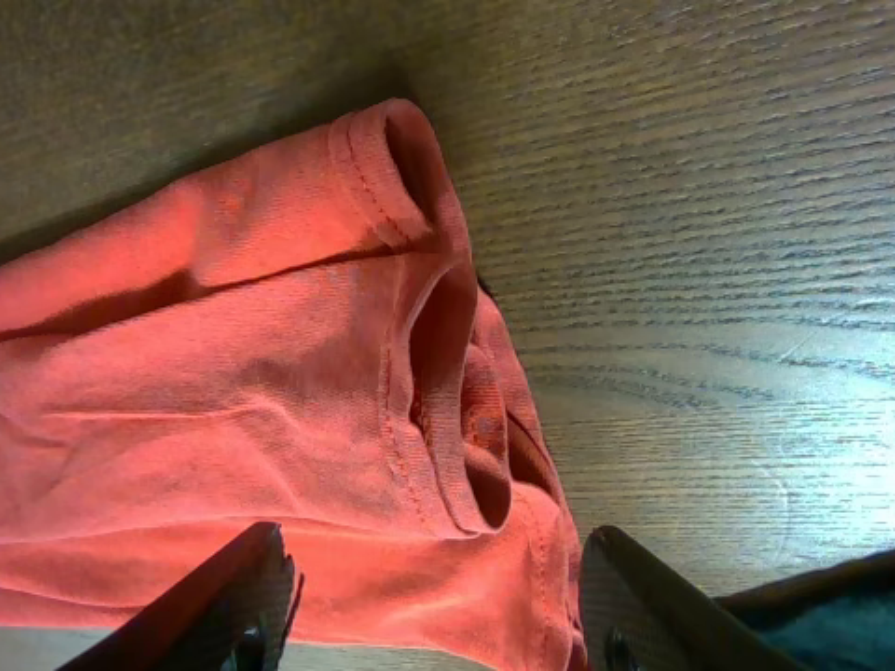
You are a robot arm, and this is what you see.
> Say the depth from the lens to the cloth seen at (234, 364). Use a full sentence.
The cloth seen at (234, 364) appears at a camera distance of 16 centimetres.
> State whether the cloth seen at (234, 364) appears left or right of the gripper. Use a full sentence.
In the photo, the cloth seen at (234, 364) is found to the left of the gripper.
